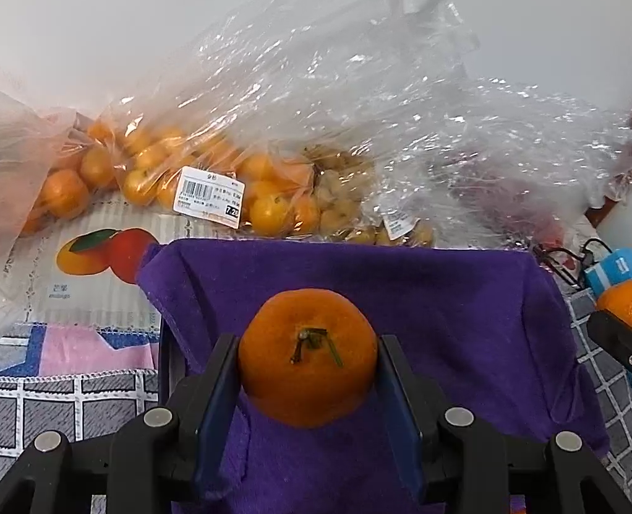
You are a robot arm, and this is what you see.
1. Which lies at the greater depth: point (226, 474) or point (544, 189)?
point (544, 189)
2. Which object, point (274, 227) or point (370, 409), has more distance to the camera?
point (274, 227)
3. Can you tell how far point (580, 137) is from the camera, in m? Round it.
0.20
4. Let me know the depth of point (542, 291). Report lengths in m. Round it.
0.31
5. does point (98, 148) exceed 0.65 meters in distance from the camera
Return a boolean.
False
6. Point (370, 409) to point (226, 474), how far, in m? Round it.
0.10
